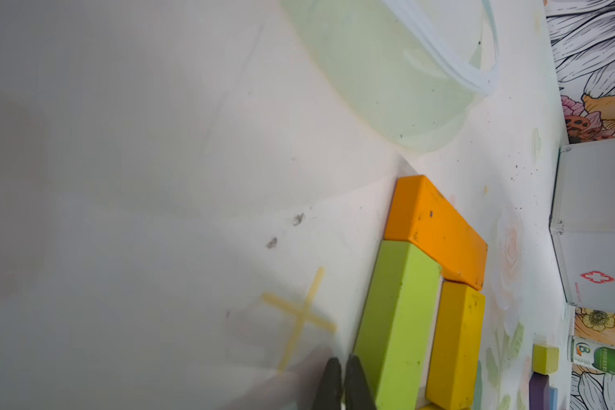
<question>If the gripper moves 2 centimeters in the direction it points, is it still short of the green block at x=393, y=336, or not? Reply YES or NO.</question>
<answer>NO</answer>
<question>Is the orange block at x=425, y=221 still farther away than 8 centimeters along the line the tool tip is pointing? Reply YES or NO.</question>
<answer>NO</answer>
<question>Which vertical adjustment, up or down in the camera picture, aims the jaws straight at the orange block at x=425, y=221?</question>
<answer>Should be up.</answer>
